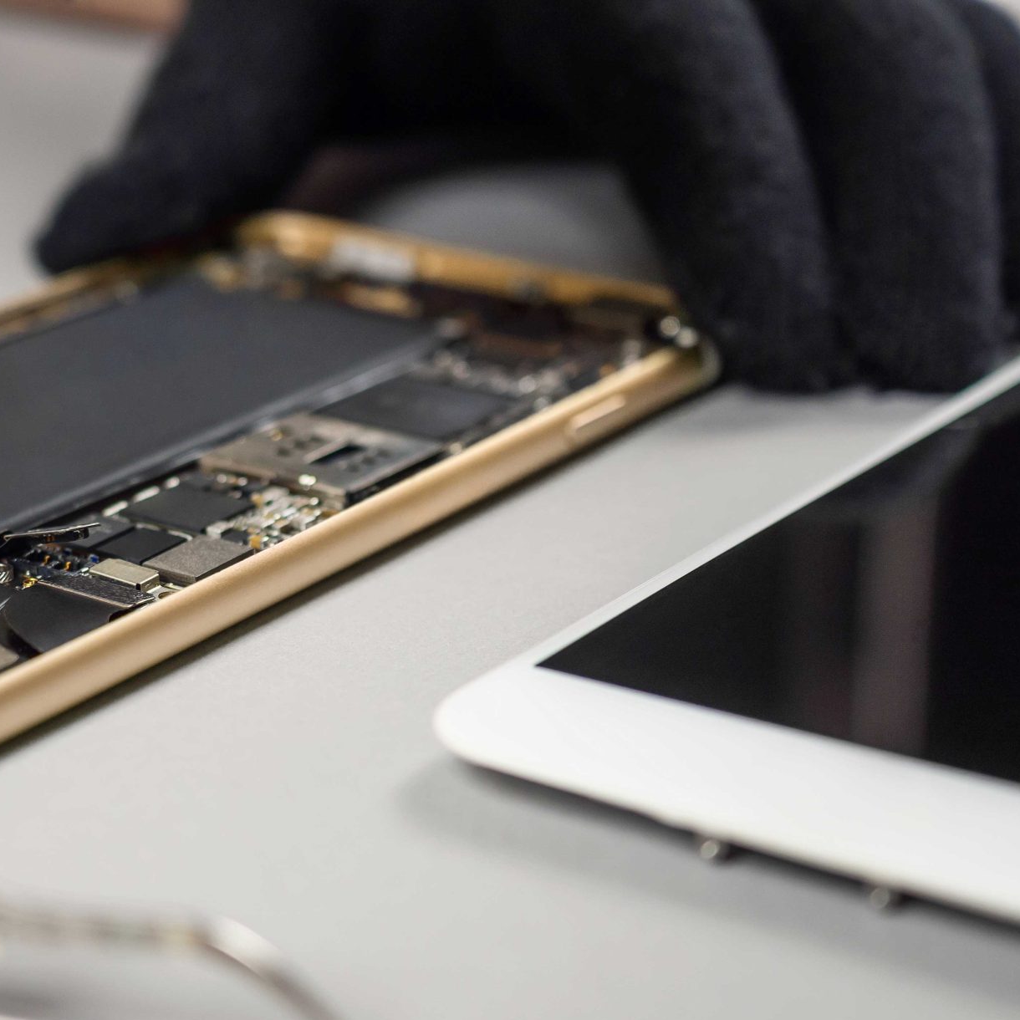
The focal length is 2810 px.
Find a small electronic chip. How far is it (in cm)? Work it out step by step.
Position in the image: (417, 408)
Edge pixels: (318, 410), (504, 408)
Apparent size = sqrt((504 - 318)**2 + (410 - 408)**2) = 186 px
Actual size ~ 2.2 cm
Depth = focal length * actual size / apparent size = 2810 * 2.2 / 186 = 33.2 cm
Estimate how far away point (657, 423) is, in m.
0.358
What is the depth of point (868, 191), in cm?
36.3
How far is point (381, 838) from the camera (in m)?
0.262
